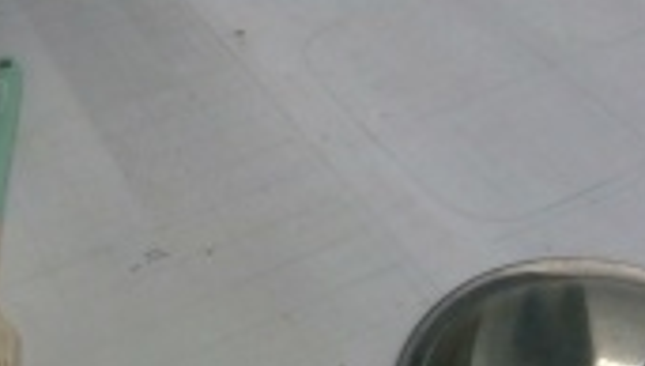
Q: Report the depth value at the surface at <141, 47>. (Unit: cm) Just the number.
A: 40.3
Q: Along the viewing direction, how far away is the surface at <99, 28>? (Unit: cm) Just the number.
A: 41.2
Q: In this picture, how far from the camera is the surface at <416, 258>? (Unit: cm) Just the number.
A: 32.2
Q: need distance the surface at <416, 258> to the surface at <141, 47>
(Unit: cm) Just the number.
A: 17.7
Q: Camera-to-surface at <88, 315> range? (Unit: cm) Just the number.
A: 29.0
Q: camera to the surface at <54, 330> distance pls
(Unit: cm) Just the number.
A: 28.4
